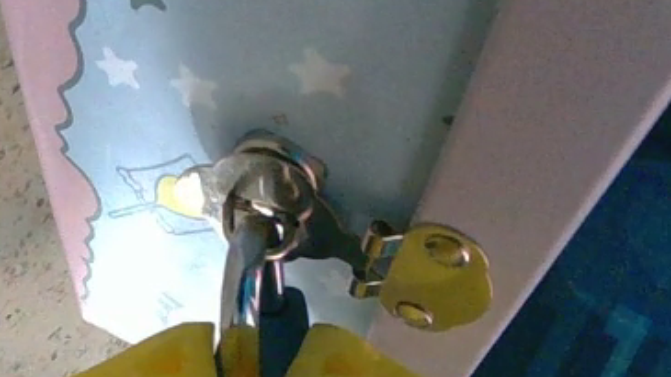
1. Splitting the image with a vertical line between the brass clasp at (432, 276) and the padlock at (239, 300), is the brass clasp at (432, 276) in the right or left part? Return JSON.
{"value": "right"}
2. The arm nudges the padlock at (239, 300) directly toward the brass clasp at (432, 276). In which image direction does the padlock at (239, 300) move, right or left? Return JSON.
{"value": "right"}
